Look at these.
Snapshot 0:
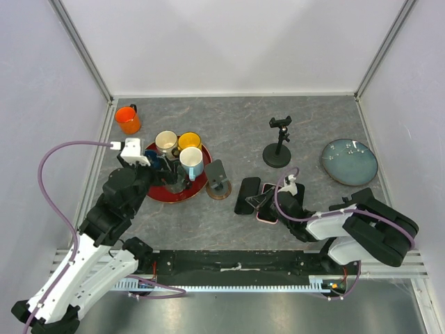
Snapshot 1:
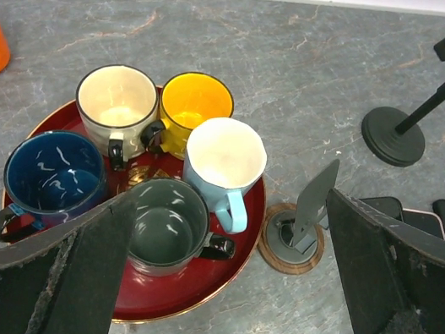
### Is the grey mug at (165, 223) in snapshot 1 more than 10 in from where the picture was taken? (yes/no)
yes

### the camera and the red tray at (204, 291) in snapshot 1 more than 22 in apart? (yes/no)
no

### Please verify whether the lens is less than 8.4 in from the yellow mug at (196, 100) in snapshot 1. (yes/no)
no

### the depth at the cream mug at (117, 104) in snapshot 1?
16.6 in

